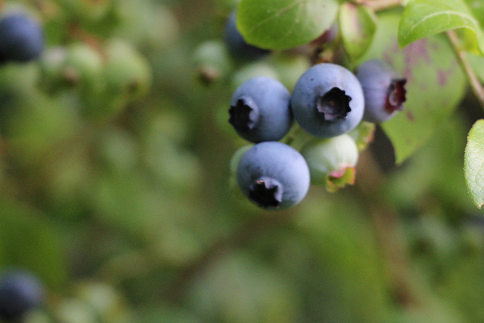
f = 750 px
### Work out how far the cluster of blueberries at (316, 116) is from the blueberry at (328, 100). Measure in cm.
0.4

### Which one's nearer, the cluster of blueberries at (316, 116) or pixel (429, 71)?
cluster of blueberries at (316, 116)

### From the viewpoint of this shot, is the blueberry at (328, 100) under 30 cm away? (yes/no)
Yes

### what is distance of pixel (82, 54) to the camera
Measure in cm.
22.0

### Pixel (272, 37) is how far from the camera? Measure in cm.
15.0

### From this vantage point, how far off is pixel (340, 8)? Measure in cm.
15.2

